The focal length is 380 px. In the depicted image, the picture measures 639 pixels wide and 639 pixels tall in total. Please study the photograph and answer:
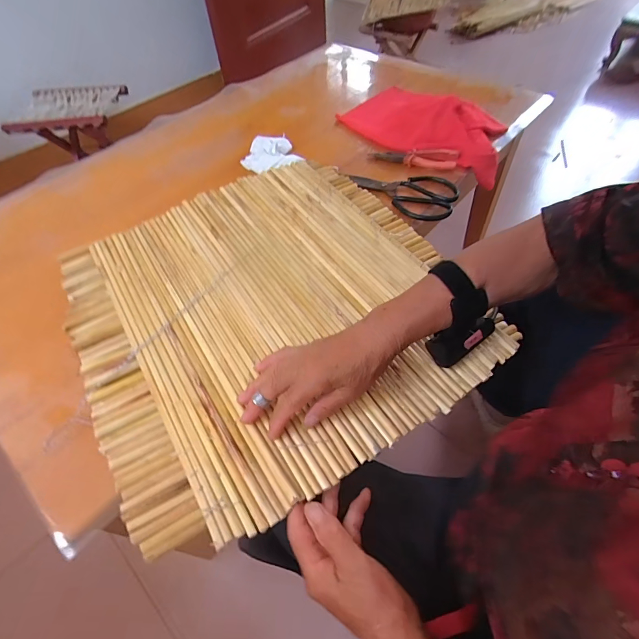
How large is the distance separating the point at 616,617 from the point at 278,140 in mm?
725

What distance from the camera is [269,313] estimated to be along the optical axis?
0.453 metres

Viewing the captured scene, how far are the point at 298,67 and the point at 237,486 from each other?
36.20 inches

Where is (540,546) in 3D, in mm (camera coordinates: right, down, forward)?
(146, 150, 250)

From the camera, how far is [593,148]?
4.418 ft

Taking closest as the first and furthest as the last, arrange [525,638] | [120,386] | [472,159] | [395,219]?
[525,638] < [120,386] < [395,219] < [472,159]

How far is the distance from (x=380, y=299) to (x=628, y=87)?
1.595 m

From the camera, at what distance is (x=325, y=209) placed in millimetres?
556

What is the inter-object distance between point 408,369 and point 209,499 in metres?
0.232

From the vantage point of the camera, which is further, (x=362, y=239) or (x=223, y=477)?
(x=362, y=239)

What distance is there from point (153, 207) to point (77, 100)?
863 mm

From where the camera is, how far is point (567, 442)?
282 millimetres

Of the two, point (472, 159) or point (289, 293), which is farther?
point (472, 159)

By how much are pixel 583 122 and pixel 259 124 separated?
1317mm

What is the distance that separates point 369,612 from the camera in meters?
0.267

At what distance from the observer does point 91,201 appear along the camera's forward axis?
61.1cm

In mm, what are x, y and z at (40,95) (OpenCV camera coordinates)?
(-877, -704, 1190)

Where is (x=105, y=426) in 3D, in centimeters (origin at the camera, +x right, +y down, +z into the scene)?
(-21.7, 10.9, 38.4)

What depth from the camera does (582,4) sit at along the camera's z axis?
1679 mm

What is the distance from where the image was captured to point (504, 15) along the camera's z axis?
167.1 cm

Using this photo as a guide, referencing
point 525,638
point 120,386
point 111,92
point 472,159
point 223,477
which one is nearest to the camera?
point 525,638

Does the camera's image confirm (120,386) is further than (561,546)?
Yes

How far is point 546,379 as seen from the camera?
2.128ft
